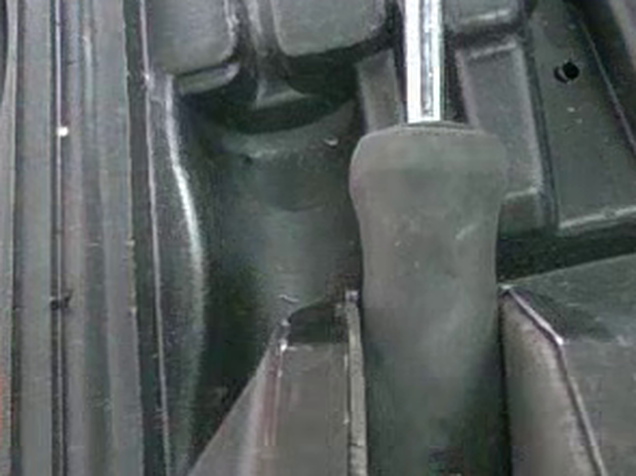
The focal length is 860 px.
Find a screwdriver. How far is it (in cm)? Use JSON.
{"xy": [430, 175], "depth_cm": 9.1}
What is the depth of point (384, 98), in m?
0.12
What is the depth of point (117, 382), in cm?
10.3
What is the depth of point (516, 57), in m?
0.12
